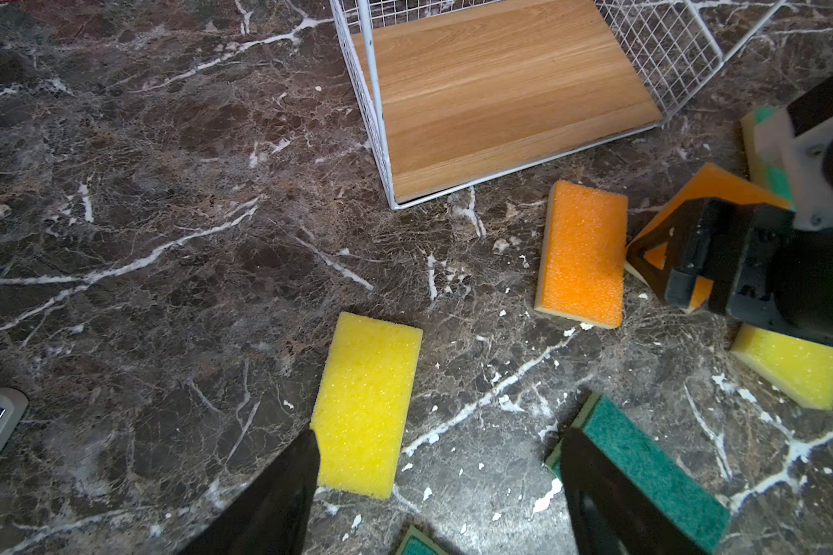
In the camera image, with column numbers increasing leftward, does the yellow rectangular foam sponge seen at (367, 408) have a larger or smaller column number than the gripper?
Larger.
If my eyes are on the flat orange sponge seen at (581, 253) and I'm where the camera is, should I glance right or left to spot the yellow rectangular foam sponge seen at (367, 408)?
Left.
With y growing downward, would a filter keeping objects whose y is smaller than the y of the flat orange sponge seen at (581, 253) keep the yellow rectangular foam sponge seen at (367, 408)?
No.
